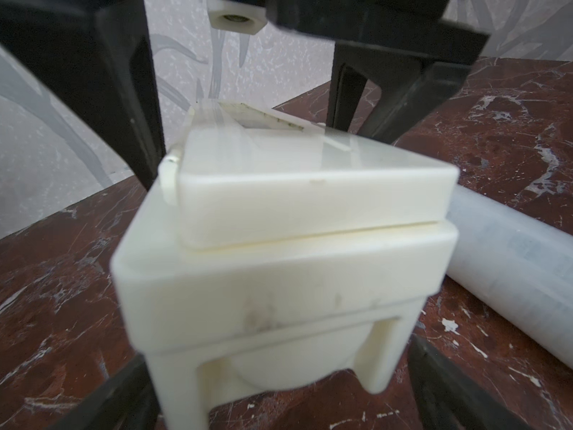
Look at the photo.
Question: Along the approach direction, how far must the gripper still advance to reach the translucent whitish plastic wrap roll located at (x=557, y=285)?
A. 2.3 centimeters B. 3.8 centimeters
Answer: B. 3.8 centimeters

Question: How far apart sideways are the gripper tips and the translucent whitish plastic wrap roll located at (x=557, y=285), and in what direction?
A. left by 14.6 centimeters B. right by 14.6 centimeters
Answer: B. right by 14.6 centimeters

